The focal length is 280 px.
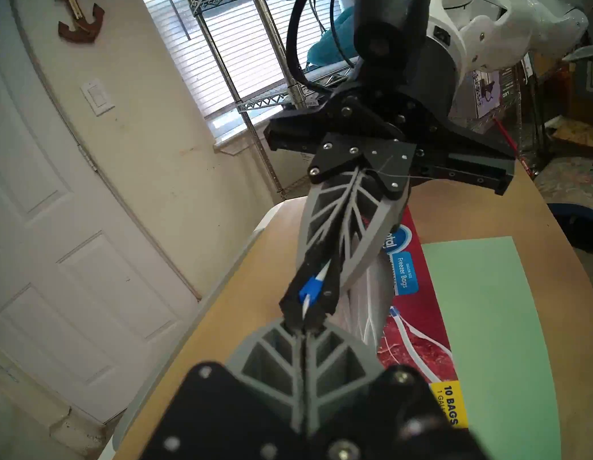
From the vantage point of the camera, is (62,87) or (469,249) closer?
(469,249)

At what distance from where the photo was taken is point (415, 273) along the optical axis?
31.1cm

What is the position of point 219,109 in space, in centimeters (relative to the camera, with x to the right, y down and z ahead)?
(-31.5, -49.3, 111.4)

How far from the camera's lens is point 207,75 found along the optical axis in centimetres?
104.8

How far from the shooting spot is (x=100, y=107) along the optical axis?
2.775 ft

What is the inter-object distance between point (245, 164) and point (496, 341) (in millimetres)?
1075

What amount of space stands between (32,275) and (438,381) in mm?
1304

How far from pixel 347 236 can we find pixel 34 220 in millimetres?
1202

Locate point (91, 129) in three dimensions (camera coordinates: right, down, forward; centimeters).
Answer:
(-68.9, -34.3, 85.7)

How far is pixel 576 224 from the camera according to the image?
3.150 ft

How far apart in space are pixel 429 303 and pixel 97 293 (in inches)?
47.92

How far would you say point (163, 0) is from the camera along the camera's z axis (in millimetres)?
872

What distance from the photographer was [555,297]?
213mm

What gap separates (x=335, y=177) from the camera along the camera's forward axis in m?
0.151

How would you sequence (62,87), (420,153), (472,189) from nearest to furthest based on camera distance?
(420,153) → (472,189) → (62,87)

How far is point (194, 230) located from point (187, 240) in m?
0.052

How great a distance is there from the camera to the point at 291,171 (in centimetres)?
125.2

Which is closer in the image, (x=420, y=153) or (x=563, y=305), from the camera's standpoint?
(x=420, y=153)

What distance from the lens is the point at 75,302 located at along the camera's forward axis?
99.4 cm

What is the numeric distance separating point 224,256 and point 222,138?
49.3 cm

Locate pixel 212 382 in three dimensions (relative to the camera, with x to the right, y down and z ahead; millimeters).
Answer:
(-22, 40, 69)

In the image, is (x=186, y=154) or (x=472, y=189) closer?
(x=472, y=189)

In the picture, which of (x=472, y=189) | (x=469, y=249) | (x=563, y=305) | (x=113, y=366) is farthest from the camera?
(x=113, y=366)
